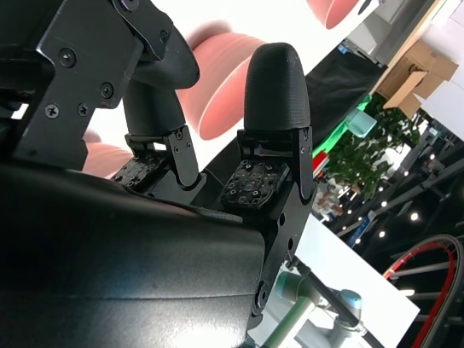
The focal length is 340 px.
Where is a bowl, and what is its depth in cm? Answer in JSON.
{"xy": [217, 108], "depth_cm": 42.1}
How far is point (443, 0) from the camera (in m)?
1.888
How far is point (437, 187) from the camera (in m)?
5.049
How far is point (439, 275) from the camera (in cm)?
467.6
